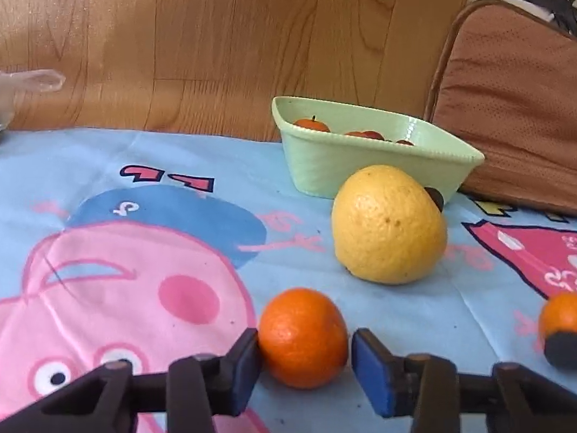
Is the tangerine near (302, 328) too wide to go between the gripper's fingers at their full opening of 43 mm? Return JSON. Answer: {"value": false}
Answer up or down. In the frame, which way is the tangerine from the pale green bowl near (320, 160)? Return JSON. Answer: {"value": "down"}
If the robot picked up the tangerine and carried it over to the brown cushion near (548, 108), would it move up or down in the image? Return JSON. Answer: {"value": "up"}
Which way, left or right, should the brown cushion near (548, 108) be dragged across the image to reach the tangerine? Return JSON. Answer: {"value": "left"}
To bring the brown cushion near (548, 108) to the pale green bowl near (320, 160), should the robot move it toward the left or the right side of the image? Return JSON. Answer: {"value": "left"}
